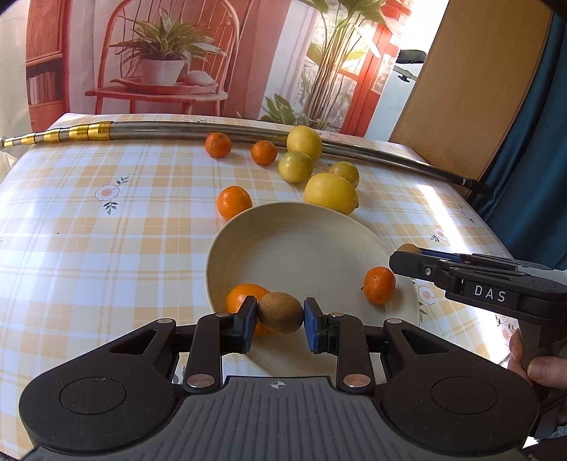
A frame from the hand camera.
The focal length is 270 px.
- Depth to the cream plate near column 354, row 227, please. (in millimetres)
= 282
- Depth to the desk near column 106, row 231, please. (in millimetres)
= 223
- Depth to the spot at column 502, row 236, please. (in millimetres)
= 492
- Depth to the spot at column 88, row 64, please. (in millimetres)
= 501
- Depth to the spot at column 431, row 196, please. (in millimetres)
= 467
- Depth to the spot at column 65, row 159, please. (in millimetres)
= 277
